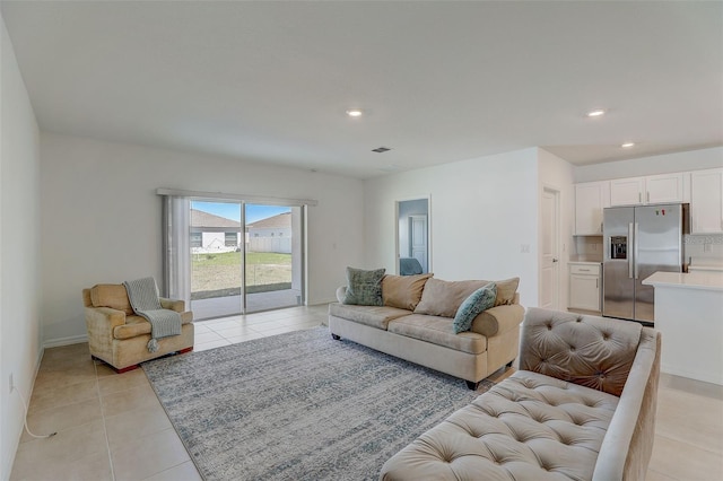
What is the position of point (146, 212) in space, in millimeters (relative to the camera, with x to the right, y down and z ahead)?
(-3041, -391, 4828)

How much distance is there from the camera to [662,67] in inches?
101

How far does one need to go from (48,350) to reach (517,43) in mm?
5617

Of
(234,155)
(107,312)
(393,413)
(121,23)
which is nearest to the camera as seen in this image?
(121,23)

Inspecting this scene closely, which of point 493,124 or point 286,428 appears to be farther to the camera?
point 493,124

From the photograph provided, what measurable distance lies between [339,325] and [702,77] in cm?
410

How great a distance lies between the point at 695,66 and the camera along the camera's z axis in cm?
255

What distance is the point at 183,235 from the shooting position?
198 inches

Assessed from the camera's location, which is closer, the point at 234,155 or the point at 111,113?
the point at 111,113

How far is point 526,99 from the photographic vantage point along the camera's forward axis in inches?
125

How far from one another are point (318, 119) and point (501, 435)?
3.27 meters

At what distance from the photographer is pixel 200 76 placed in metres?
2.71

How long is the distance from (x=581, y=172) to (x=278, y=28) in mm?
5965

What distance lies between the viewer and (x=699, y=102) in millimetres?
3227

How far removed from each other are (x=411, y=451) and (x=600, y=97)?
3406 mm

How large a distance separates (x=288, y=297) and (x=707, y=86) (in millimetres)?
6270

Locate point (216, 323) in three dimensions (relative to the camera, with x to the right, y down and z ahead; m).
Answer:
(-2.21, 1.26, 5.20)

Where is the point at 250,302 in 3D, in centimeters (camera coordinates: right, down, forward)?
(-203, 113, 625)

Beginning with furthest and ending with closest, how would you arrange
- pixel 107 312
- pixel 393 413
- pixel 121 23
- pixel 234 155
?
pixel 234 155, pixel 107 312, pixel 393 413, pixel 121 23

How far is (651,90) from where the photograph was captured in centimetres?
298

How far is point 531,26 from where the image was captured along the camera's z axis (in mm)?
2076

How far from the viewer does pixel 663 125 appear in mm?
3916

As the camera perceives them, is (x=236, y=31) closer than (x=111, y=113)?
Yes
